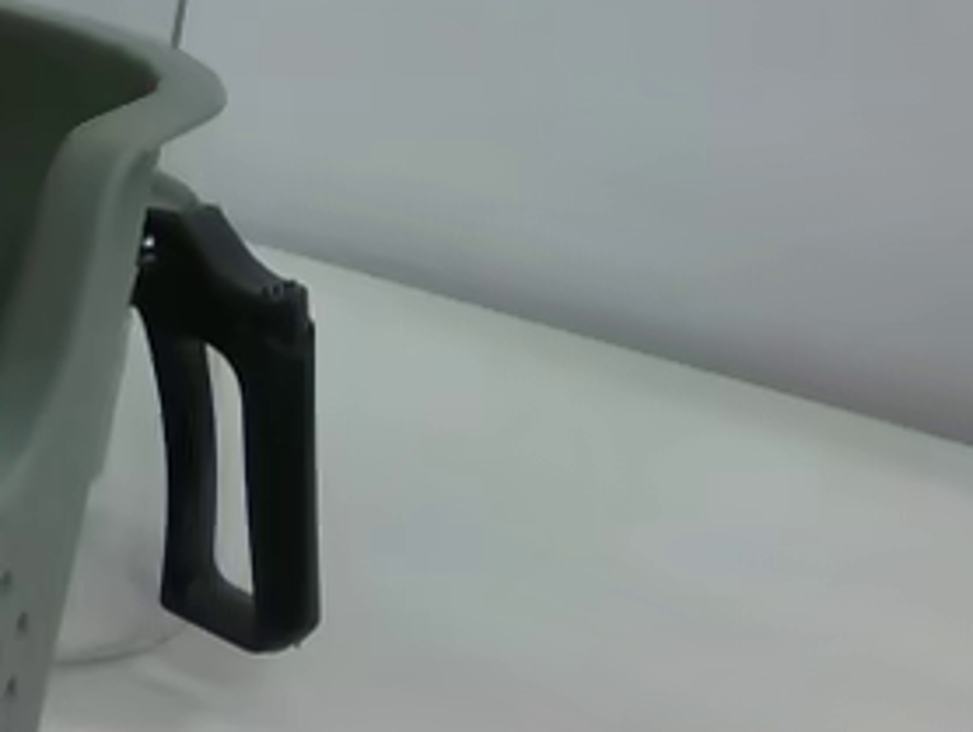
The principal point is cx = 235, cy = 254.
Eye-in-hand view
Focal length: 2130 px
Q1. Please provide the camera-relative position of the black handle as an (x, y, z) triple in centimeters, using the convention x right, y down, z forward.
A1. (-0.6, 0.9, 50.2)

